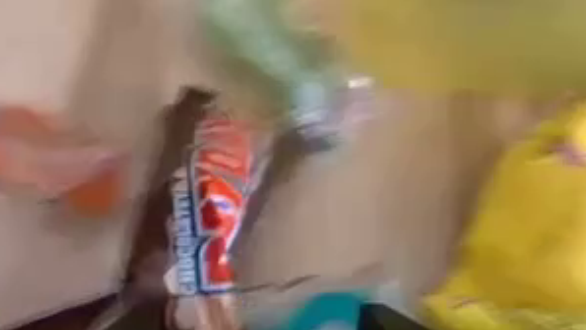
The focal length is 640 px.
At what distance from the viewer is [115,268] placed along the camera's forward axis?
0.551 feet

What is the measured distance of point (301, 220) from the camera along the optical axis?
17.5 centimetres

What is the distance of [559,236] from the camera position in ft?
0.509

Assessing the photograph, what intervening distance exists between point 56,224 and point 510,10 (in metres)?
0.123

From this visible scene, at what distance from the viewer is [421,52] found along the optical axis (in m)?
0.159

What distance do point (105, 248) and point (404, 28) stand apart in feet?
0.310

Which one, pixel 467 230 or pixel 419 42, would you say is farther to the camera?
pixel 467 230

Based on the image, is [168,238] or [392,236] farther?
[392,236]

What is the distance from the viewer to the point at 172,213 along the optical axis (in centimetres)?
13.1

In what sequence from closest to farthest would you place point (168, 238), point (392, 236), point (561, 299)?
1. point (168, 238)
2. point (561, 299)
3. point (392, 236)

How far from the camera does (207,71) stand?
0.604 feet

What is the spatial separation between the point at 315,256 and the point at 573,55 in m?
0.077

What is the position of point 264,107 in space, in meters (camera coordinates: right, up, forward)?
(-0.009, 0.016, 0.182)

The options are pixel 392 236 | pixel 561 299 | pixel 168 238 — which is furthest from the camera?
pixel 392 236

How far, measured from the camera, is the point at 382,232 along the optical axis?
0.576 feet

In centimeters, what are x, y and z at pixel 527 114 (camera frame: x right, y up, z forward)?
(6.3, 1.3, 18.6)

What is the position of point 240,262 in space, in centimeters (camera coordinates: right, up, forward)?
(-1.4, -2.6, 17.1)

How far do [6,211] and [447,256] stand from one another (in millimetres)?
122

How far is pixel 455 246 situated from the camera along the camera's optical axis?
0.176 metres

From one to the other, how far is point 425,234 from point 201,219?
0.233ft

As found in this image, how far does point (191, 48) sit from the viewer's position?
7.31 inches
